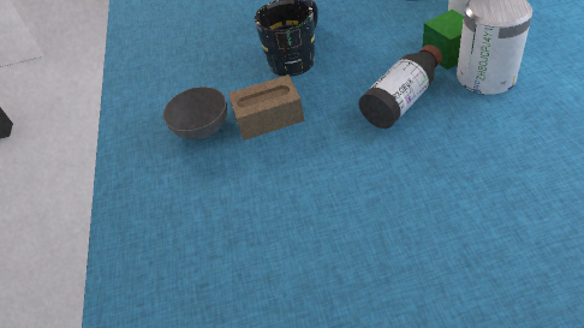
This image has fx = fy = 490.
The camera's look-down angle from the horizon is 49°.
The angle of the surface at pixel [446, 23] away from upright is 90°.
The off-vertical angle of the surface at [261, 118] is 1°.
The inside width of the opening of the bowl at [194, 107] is 7.9 centimeters.
